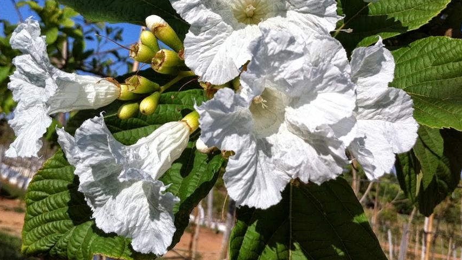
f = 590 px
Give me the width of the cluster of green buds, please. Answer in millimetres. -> Just about 25 mm.
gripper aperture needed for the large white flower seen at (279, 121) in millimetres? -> Around 52 mm across.
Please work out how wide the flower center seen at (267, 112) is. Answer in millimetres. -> 15 mm wide.
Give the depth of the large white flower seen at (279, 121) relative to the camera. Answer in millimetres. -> Estimated at 182 mm.
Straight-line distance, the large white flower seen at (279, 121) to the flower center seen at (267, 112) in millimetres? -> ~5 mm
